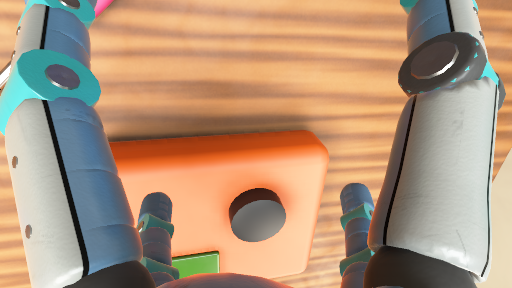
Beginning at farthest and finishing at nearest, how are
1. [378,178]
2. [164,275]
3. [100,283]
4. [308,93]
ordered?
[378,178] → [308,93] → [164,275] → [100,283]

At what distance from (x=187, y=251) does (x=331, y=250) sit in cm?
23.3

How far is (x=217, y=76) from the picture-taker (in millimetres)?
274

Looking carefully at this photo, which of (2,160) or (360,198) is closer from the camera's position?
(360,198)

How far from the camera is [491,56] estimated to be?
1.092 ft

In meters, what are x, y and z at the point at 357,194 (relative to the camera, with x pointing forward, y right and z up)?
(0.149, 0.050, -0.025)

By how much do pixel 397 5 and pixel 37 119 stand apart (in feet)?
1.015

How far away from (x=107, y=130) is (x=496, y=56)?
1.363 ft

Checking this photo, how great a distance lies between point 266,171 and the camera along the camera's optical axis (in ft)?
0.889

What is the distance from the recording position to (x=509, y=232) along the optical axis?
1370 mm

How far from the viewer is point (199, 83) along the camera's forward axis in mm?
273

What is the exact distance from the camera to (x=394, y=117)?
1.130 feet

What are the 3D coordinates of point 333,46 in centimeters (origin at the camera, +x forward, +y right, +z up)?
(28.5, 7.3, 9.2)

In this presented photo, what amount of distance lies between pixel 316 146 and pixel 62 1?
0.238m

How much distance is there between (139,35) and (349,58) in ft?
0.631

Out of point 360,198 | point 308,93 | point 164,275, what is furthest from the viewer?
point 308,93

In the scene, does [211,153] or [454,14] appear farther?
[211,153]

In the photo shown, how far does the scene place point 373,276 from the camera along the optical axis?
47mm

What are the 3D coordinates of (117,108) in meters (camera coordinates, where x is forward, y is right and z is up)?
(0.268, -0.123, 0.032)

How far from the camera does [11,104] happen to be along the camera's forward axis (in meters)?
0.056

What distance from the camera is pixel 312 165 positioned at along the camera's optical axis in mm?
280

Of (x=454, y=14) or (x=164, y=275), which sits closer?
(x=454, y=14)

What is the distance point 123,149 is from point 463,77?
256 mm
